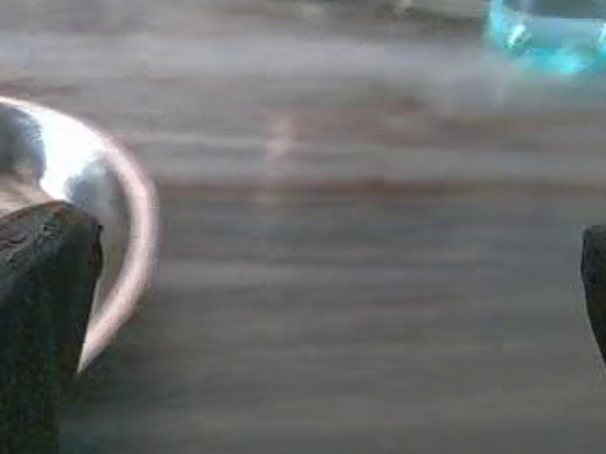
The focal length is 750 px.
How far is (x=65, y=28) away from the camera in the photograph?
330 millimetres

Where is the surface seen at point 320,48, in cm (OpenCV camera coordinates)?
(0.8, -8.0, 33.3)

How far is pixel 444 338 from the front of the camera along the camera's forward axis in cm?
19.8

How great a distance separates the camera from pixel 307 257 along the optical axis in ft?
0.717

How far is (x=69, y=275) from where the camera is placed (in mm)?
87

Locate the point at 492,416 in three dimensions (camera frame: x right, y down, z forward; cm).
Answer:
(4.4, 4.4, 17.9)

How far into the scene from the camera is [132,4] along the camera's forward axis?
1.163 feet

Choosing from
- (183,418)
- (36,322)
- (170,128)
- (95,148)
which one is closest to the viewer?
(36,322)

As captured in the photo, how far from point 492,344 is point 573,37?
0.702ft

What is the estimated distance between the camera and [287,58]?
325 mm

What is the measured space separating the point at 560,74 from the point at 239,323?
20.9cm

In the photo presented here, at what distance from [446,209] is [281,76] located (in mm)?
104

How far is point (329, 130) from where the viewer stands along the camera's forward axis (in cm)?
28.0

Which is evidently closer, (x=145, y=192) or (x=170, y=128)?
(x=145, y=192)

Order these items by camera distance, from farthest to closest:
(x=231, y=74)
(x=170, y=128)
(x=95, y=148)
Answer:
(x=231, y=74) > (x=170, y=128) > (x=95, y=148)

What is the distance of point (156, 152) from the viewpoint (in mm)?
251

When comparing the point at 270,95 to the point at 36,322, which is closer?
the point at 36,322

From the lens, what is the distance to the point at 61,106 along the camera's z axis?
0.268 m

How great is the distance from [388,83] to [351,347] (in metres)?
0.152

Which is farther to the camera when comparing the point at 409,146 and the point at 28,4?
the point at 28,4

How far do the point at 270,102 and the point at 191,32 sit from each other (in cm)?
7.1

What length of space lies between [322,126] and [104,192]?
104 mm

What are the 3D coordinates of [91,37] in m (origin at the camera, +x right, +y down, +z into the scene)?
(-0.094, -0.084, 0.324)
